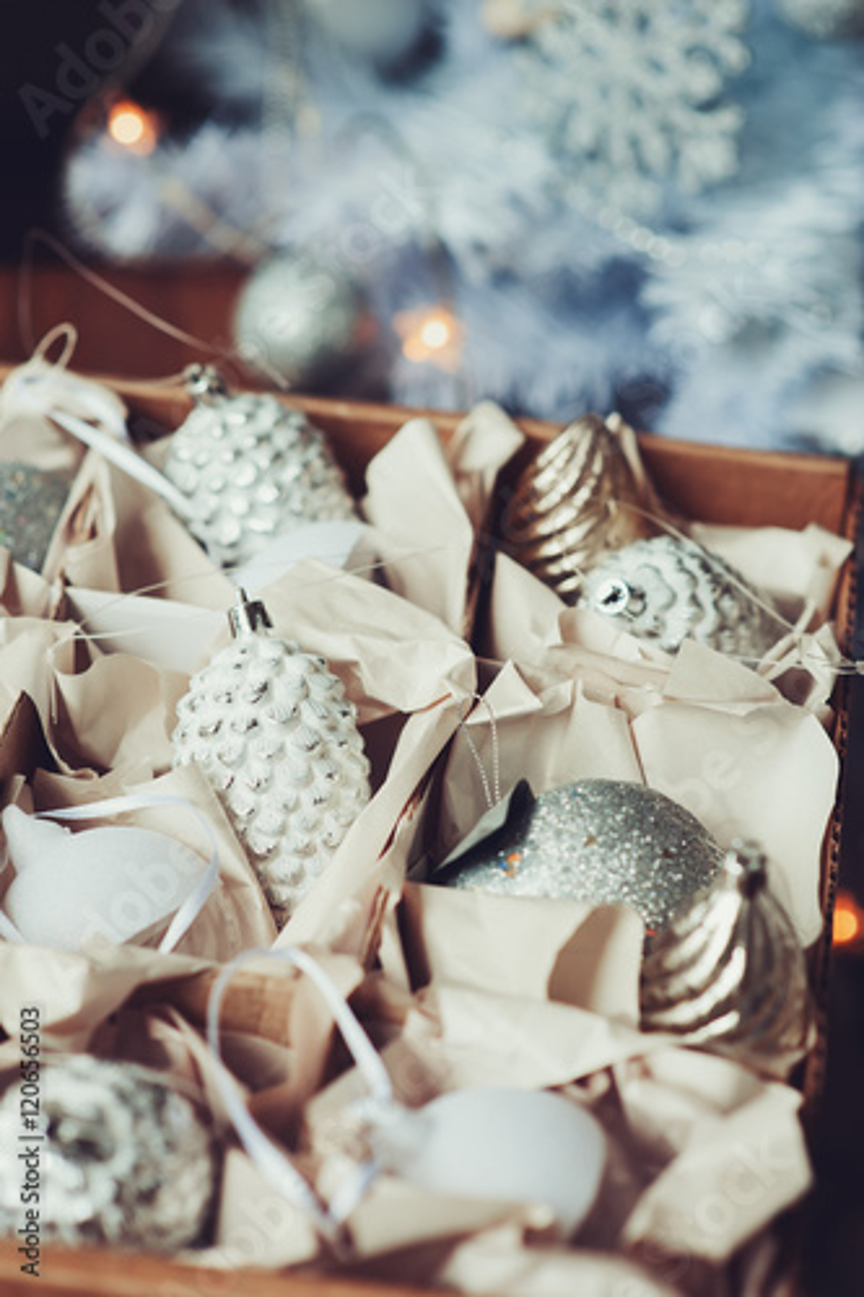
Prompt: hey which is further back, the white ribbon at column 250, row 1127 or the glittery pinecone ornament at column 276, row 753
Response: the glittery pinecone ornament

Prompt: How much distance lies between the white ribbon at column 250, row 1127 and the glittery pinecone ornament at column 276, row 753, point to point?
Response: approximately 4.7in

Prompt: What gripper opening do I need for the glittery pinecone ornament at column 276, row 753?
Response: approximately 2.0in

